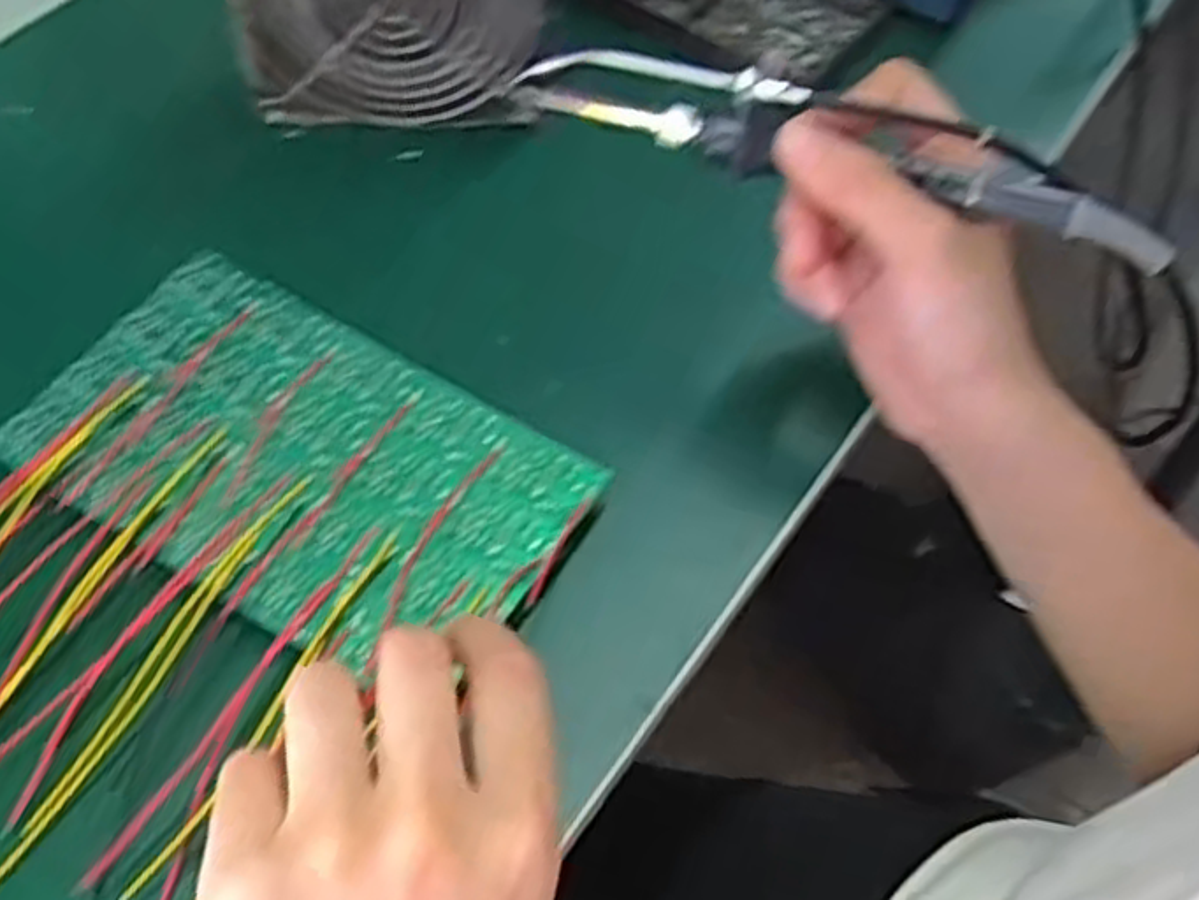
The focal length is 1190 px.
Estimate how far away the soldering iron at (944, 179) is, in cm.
37.2
